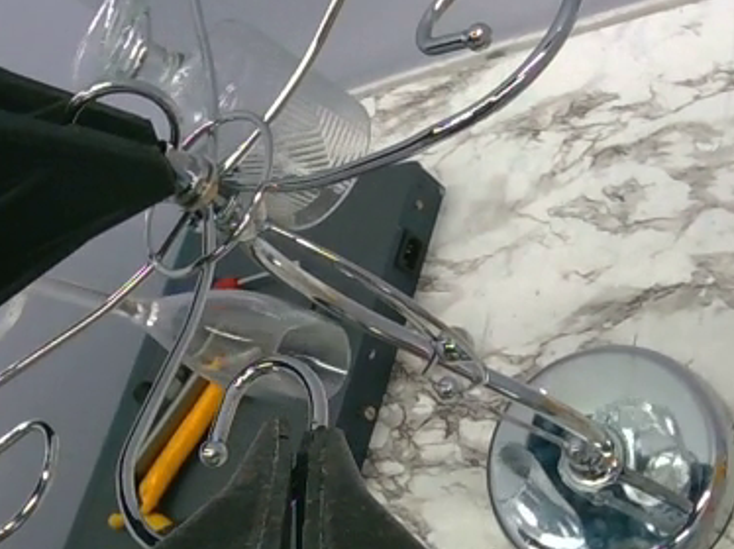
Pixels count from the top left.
Which is further into the scene, the spot at pixel (583, 377) or the spot at pixel (148, 477)? The spot at pixel (148, 477)
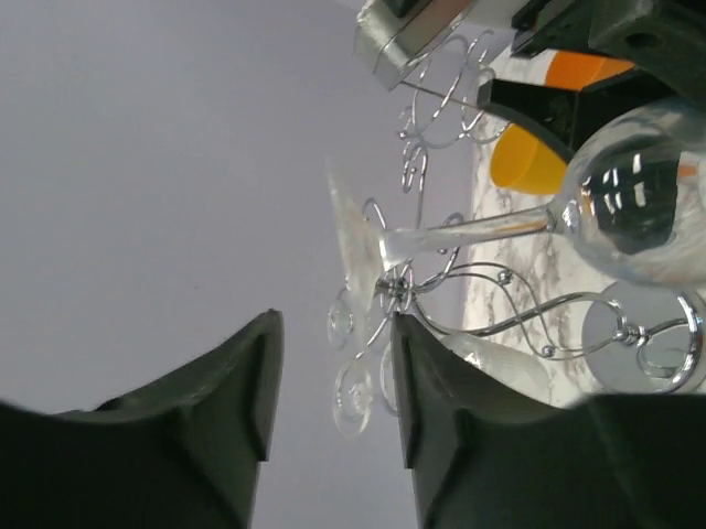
Which is further into the scene, the spot at pixel (641, 366) or the spot at pixel (142, 67)? The spot at pixel (142, 67)
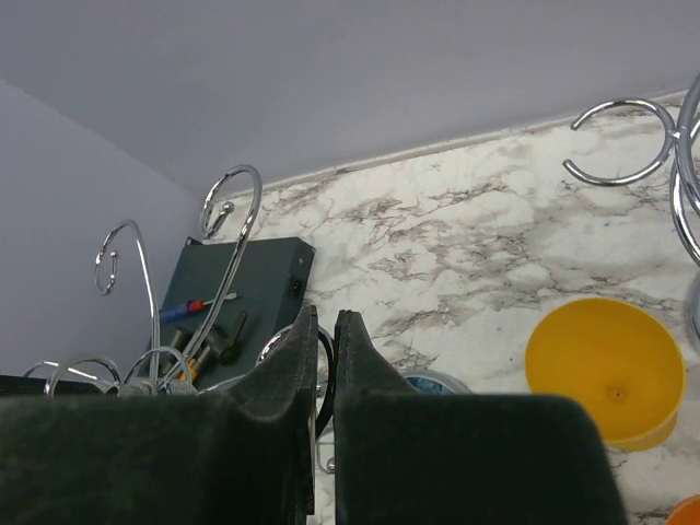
Which is further into the scene, the spot at pixel (152, 160) or the spot at pixel (602, 290)? The spot at pixel (152, 160)
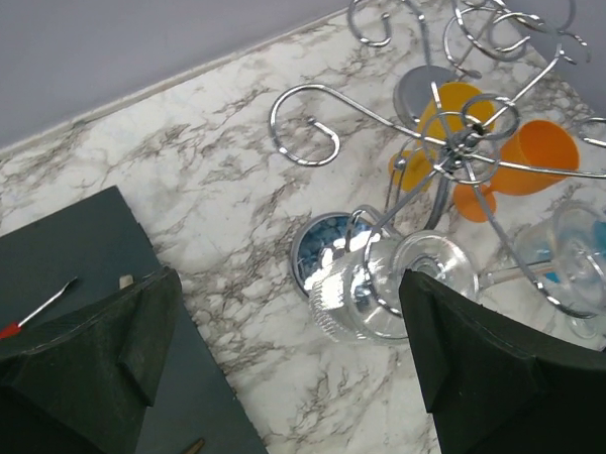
Which is further into the scene, the spot at pixel (214, 142) or the spot at pixel (314, 433)? The spot at pixel (214, 142)
